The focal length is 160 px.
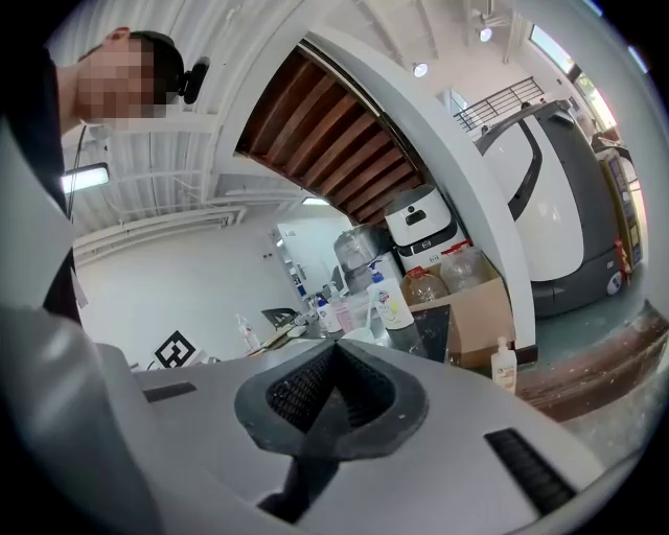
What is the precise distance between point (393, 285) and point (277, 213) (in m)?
3.383

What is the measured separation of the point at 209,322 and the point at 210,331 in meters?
0.132

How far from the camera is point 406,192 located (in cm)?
116.1

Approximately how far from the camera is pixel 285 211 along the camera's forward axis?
3365 millimetres

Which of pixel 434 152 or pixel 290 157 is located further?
pixel 290 157

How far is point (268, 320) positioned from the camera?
2357mm

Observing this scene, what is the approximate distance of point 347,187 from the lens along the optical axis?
2142mm

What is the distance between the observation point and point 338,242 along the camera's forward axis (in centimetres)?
178.7

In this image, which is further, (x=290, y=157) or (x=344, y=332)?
(x=290, y=157)

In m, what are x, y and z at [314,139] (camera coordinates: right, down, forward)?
(-0.241, -1.348, 1.459)

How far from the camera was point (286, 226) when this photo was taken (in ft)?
10.322

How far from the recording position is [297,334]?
0.732 meters

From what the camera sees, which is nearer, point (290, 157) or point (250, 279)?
point (290, 157)

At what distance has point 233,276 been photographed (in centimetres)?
223.4

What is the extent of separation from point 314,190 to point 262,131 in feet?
3.260

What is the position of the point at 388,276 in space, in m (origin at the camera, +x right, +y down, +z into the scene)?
(0.388, 0.103, 1.133)

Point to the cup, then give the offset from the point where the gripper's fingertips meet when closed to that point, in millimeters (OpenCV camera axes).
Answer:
[360,335], offset (61, 112, 225)

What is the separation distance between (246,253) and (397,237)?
2407mm
